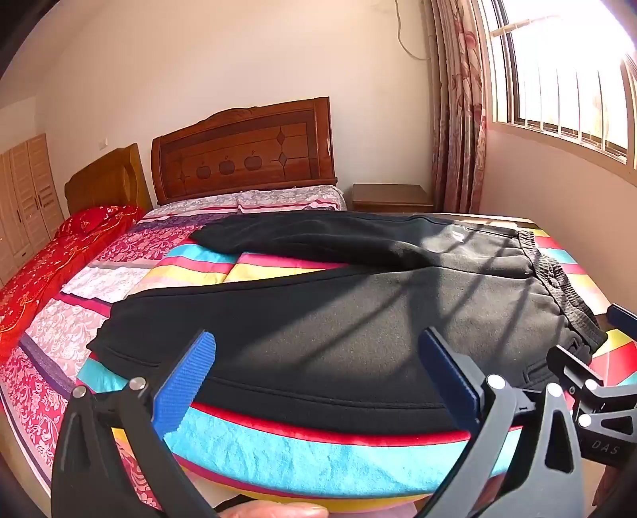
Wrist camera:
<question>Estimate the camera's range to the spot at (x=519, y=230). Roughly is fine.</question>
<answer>425 mm</answer>
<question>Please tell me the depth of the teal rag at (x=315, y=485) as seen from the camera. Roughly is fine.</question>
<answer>No teal rag in view</answer>
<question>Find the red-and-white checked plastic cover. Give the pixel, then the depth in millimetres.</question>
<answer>No red-and-white checked plastic cover visible</answer>
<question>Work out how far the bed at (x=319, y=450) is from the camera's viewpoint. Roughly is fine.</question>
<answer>183 mm</answer>
